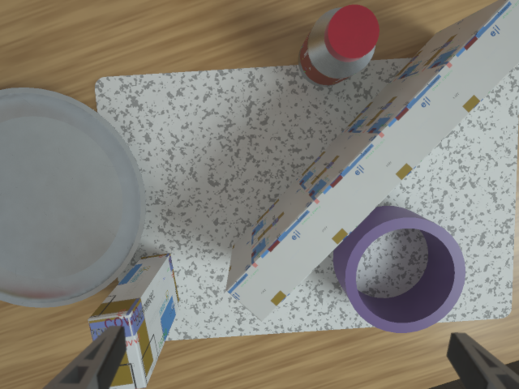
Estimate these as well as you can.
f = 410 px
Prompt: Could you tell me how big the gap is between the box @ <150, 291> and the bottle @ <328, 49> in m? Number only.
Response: 0.186

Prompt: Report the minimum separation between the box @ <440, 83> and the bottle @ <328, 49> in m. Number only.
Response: 0.029

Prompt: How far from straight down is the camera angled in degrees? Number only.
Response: 9

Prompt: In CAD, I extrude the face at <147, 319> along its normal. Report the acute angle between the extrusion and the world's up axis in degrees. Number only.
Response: 90

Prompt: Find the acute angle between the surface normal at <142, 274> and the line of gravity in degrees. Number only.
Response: 90

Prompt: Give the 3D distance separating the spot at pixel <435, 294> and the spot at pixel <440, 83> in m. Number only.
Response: 0.177

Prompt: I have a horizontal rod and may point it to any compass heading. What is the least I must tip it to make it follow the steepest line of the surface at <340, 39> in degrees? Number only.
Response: 0

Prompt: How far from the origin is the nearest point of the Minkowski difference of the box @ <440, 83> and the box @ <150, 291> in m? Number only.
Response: 0.055

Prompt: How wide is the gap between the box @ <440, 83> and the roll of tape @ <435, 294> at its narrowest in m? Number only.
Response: 0.028

